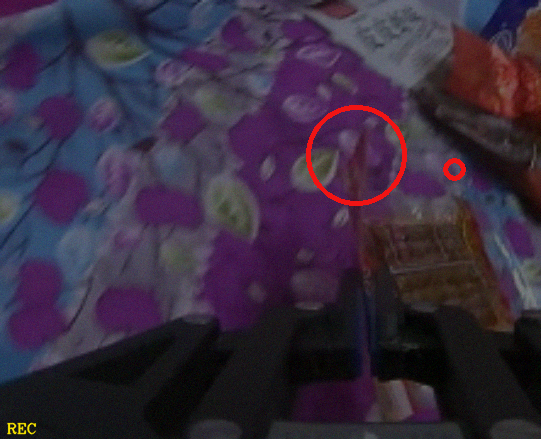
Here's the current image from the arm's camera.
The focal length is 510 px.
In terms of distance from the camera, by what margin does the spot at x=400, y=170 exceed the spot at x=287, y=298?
approx. 5.6 centimetres
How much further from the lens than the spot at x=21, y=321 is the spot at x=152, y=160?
approx. 5.3 centimetres
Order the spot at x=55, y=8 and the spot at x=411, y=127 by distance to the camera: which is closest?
the spot at x=55, y=8
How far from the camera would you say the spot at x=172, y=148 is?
approx. 21.5 centimetres
